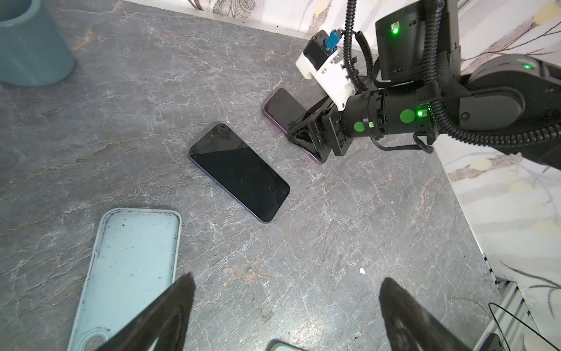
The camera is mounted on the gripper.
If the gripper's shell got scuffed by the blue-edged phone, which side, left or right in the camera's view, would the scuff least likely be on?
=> right
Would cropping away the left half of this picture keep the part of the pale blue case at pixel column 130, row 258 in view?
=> no
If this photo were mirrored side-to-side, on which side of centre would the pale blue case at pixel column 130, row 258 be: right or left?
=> right
